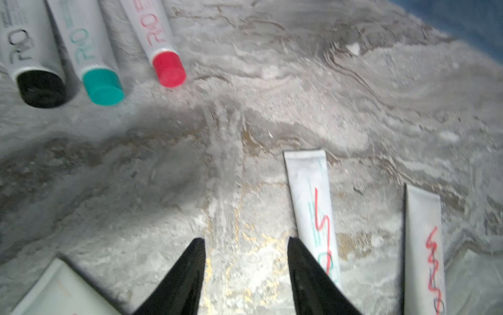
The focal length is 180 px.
With x increasing toward the image's left edge, which of the orange-cap tube near (60, 289) or the dark-cap scribbled tube near (424, 218) has the larger x?
The orange-cap tube
Viewing this image upside down (turned, not mirrored), which side of the dark-cap scribbled tube near (424, 218) is the orange-cap tube near (60, 289) on, right or left?
Right
For someone standing behind the camera and looking the same way, is the clean-looking tubes near (86, 41) to their left or right?
Left
